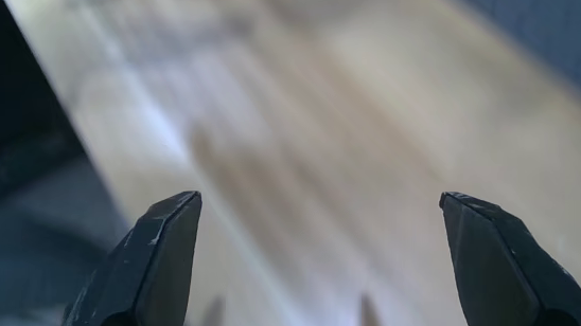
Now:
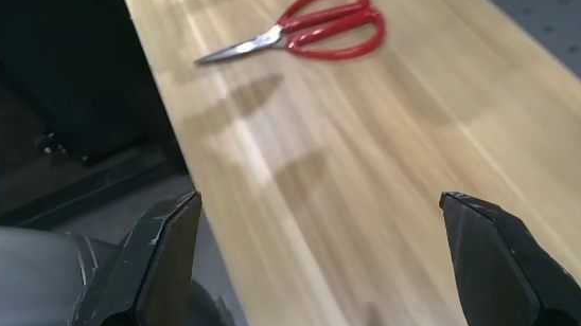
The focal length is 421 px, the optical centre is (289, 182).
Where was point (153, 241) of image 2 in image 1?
on the gripper
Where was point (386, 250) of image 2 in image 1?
[271, 150]
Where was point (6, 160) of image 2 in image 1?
out of view
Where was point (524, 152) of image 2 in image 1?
[390, 53]
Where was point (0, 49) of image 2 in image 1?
out of view
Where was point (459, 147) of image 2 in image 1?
[333, 54]
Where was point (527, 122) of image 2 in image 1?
[392, 27]
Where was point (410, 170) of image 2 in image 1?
[289, 78]
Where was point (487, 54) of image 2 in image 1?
out of view
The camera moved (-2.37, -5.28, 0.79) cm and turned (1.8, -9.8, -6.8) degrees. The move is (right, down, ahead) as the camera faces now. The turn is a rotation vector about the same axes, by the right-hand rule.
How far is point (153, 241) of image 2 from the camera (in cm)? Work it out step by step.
In image 1: it moves with the camera, so can't triangulate
Depth ≈ 9.6 cm
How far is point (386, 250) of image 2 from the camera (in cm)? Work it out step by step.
In image 1: (271, 150)
Lens distortion: small
Corrected for the turn = (271, 150) rotated by (-1.8, 9.8, 6.8) degrees = (346, 165)
Shift in y = 165 - 250 = -85 px
Pixels from centre = 165 - 182 = -17 px
Depth = (focal length · move down - pixels from centre · move ahead) / shift = (421 · (-5.28) - (-17) · 0.79) / (-85) = (-2222.88 - (-13.43)) / (-85) = -2209.45 / (-85) = 26.0 cm
